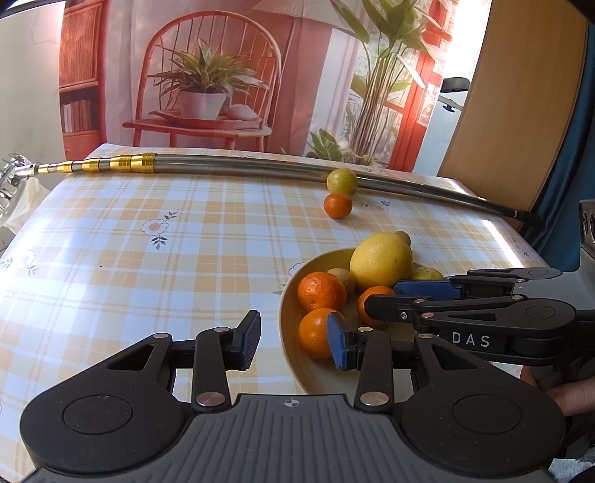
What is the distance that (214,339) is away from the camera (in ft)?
0.30

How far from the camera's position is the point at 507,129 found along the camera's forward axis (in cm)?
55.5

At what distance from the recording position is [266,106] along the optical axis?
2.530 ft

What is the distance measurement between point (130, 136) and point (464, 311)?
100.5 centimetres

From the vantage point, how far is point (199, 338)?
0.09 m

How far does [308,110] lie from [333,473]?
0.89 meters

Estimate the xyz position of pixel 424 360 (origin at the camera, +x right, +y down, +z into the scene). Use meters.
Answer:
(0.040, 0.034, 0.073)

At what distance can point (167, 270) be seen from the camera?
0.779 ft

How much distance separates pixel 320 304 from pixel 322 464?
14.8 cm

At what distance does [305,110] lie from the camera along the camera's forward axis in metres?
0.79

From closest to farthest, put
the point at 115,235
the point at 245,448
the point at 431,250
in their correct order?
the point at 245,448 < the point at 115,235 < the point at 431,250

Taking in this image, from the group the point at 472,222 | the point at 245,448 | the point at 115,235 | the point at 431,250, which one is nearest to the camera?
the point at 245,448

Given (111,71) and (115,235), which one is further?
(111,71)

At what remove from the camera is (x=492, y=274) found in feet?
0.54

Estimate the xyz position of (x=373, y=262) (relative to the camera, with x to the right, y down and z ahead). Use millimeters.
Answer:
(65, 10, 216)

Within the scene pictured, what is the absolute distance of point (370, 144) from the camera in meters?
0.87

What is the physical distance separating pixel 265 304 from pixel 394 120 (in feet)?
2.75

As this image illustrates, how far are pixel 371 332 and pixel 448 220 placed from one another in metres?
0.43

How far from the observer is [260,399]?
0.06 m

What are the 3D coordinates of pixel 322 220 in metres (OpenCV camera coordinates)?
(0.039, -0.036, 0.347)

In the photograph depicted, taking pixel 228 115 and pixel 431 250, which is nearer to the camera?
pixel 431 250

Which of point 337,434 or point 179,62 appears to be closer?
point 337,434

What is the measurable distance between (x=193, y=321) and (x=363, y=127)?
2.737ft
